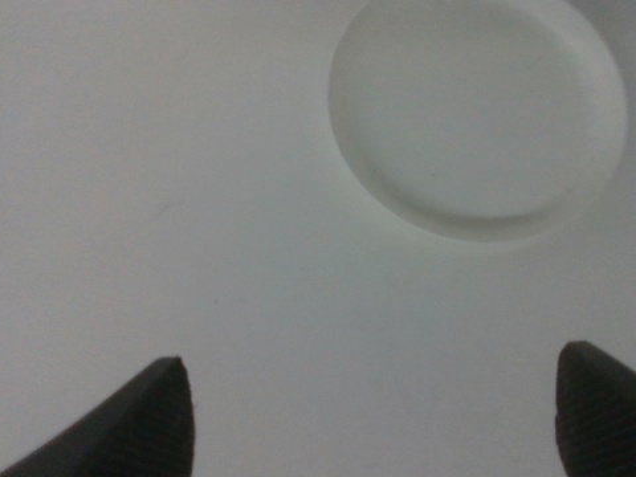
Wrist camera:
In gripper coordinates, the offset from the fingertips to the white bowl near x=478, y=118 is 71 mm to the right, 2 mm up and 275 mm forward.
